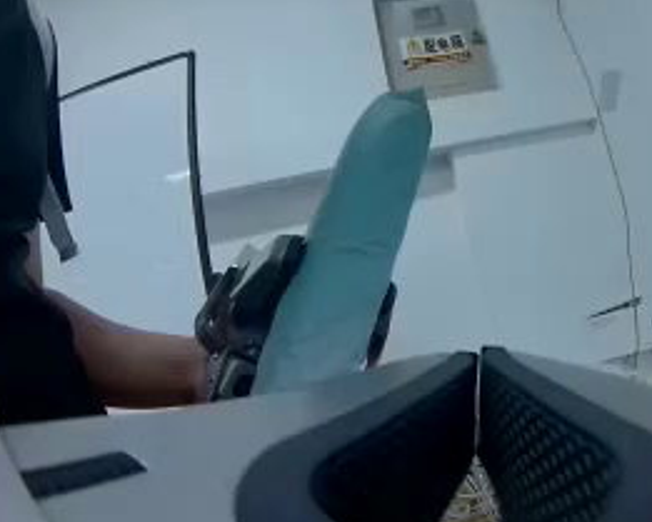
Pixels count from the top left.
1. How far does the camera sit from point <326, 81>? [feet] Roughly is fine. Digits only.
5
2. Point <388, 43> or point <328, 268>: which one is farther away from the camera?
point <388, 43>
3. how far away is point <161, 143> from the camera in this shot
[feet] Roughly is fine. Digits only.
3
4. What's the distance from my viewpoint to point <528, 93>? [feet] Roughly is fine. Digits only.
4
5. Depth of point <555, 246> from the viewer? [feet] Roughly is fine. Digits only.
4
6. Looking at this photo, is point <388, 51> or the umbrella at <350, 226> farther from where the picture was taken?
point <388, 51>
